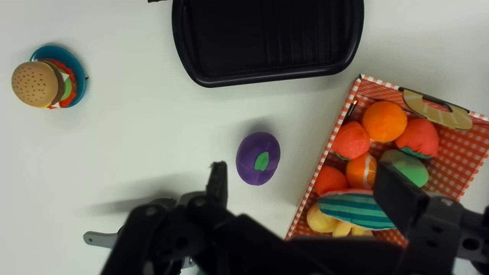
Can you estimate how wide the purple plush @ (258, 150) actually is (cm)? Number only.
6.2
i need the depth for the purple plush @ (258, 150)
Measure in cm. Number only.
39.7
